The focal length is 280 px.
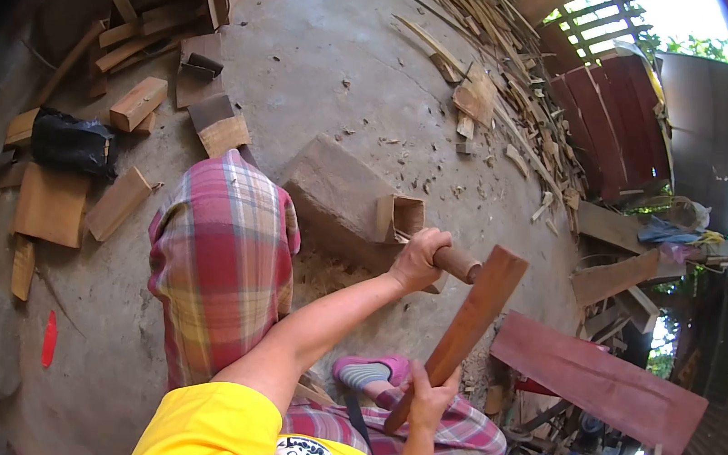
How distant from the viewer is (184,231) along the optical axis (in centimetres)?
16.0

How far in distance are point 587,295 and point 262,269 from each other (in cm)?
250.9

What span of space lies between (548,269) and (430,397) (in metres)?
1.417

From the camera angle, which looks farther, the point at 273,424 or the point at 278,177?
the point at 278,177

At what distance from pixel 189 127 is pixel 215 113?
0.073m

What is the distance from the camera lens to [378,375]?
62.6 centimetres

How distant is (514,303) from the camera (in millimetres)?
1116

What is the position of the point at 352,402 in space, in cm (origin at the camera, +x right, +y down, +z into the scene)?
(-2.1, 32.1, 43.9)

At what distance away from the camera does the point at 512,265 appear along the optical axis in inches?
11.83

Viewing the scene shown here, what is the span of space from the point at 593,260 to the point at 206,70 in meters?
2.952

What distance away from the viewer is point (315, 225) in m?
0.639

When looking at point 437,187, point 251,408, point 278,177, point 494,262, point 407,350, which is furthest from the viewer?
point 437,187

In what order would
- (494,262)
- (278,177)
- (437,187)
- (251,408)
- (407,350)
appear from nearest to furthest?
(251,408)
(494,262)
(278,177)
(407,350)
(437,187)

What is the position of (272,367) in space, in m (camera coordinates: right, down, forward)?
(-0.086, 0.129, 0.226)

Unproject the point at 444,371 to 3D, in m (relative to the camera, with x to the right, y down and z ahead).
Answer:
(0.114, 0.201, 0.342)

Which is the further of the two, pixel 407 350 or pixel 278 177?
pixel 407 350

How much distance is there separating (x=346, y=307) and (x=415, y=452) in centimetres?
25.5

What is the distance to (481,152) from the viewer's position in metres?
1.025

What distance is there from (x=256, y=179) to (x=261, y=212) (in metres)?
0.026

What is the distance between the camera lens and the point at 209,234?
161 millimetres

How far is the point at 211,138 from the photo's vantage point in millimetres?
524

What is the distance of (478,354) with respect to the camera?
980 mm

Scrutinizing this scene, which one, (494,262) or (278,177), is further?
(278,177)
